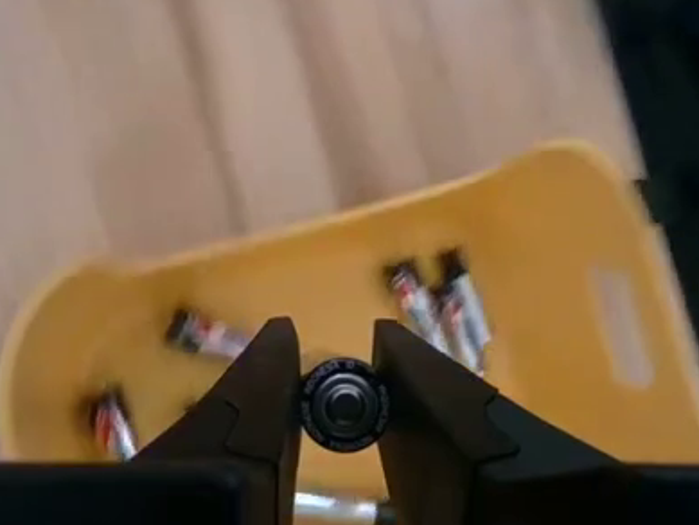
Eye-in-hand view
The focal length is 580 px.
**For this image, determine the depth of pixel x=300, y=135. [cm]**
24.6 cm

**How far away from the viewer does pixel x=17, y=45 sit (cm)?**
19.8 cm

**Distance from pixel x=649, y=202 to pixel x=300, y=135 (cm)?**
20.5 cm

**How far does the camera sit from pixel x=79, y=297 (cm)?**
15.0 cm

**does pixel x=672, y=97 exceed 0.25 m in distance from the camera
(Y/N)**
Y

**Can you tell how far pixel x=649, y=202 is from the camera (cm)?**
33.5 cm

